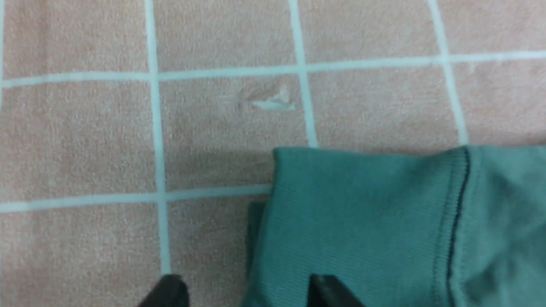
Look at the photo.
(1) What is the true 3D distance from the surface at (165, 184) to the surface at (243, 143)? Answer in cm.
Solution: 2.7 cm
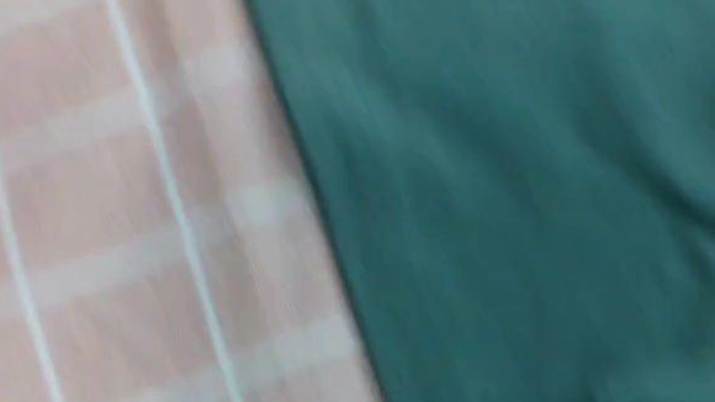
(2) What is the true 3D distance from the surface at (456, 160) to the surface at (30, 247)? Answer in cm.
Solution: 12.2 cm
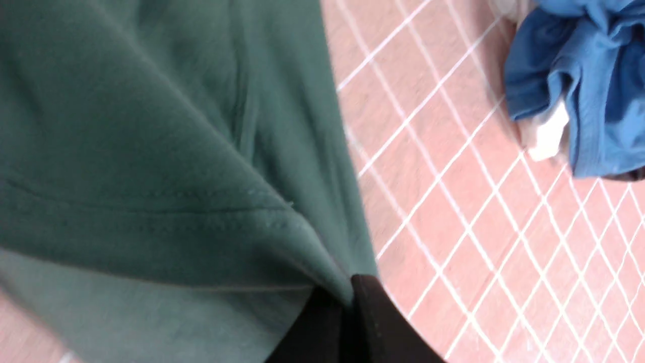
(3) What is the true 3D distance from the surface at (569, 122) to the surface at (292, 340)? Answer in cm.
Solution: 31.5 cm
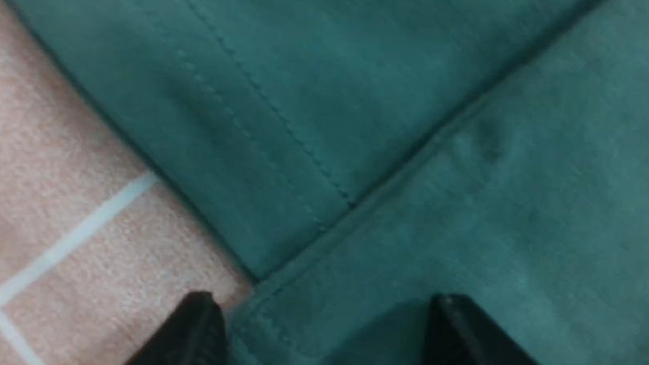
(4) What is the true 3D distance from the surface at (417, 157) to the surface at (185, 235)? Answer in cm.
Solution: 4.0 cm
